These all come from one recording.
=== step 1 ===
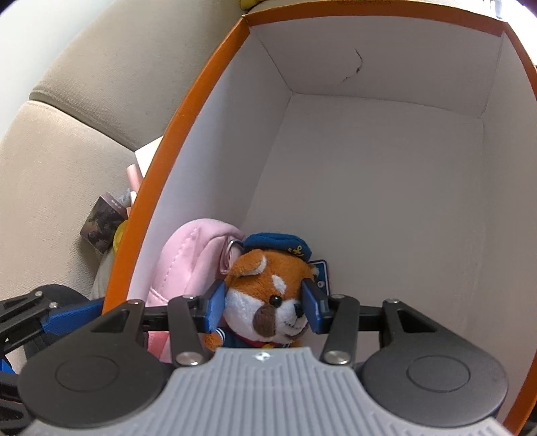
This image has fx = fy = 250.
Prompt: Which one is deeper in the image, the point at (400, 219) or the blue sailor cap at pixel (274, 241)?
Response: point at (400, 219)

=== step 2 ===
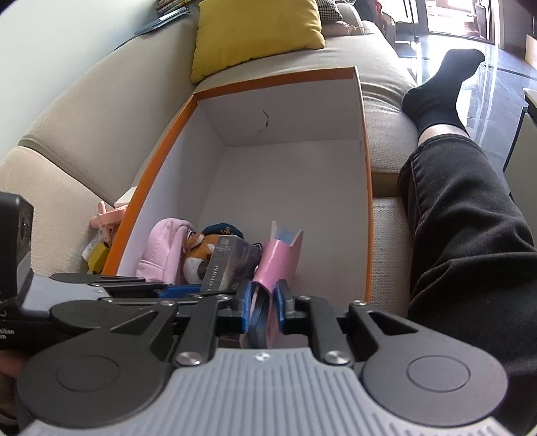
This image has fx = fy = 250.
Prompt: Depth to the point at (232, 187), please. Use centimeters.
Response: 33.4

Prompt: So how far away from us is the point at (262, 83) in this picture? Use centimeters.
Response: 26.8

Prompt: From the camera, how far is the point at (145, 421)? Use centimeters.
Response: 3.5

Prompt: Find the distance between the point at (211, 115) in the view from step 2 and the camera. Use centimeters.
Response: 32.1

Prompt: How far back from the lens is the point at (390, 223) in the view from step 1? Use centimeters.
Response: 17.2

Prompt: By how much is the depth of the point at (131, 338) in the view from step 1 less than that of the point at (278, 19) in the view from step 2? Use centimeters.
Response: 53.3

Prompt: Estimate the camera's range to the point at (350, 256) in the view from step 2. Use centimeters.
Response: 24.3

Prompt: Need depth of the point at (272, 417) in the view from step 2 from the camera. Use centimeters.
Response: 4.0

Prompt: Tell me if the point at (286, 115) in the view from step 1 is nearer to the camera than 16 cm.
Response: no

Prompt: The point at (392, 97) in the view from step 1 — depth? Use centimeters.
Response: 18.4

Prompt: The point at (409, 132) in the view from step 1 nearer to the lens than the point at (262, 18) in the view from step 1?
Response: no

